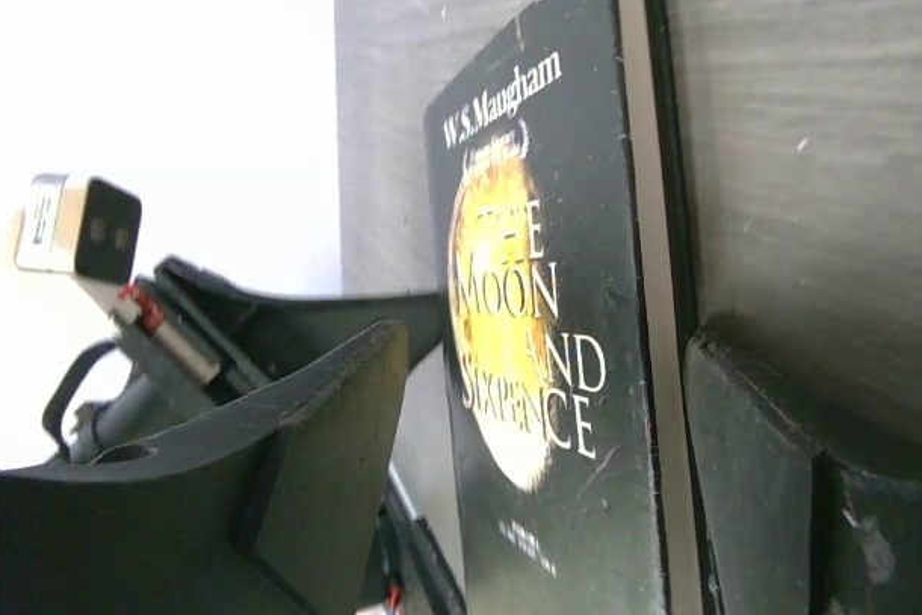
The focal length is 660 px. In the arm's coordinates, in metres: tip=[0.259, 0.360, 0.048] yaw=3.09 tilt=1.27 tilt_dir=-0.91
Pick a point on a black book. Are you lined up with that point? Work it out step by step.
Black book: pixel (555, 169)
Spot straight below the gripper: (595, 334)
Gap right in the picture ≈ -0.018 m
Gap up in the picture ≈ 0.040 m
Picture right, in the arm's axes = (cos(yaw), sin(yaw)) = (cos(3.09), sin(3.09)) = (-0.999, 0.052)
Picture up, in the arm's axes = (-sin(yaw), cos(yaw)) = (-0.052, -0.999)
Move = gap right * picture right + gap up * picture up = -0.018 * (-0.999, 0.052) + 0.040 * (-0.052, -0.999) = (0.016, -0.041) m
Target = tip + move = (0.259, 0.360) + (0.016, -0.041) = (0.275, 0.319) m
Length of the move = sqrt(0.016^2 + (-0.041)^2) = 0.044 m
Lined up (within 0.02 m)? 0.044 >= 0.02, so no
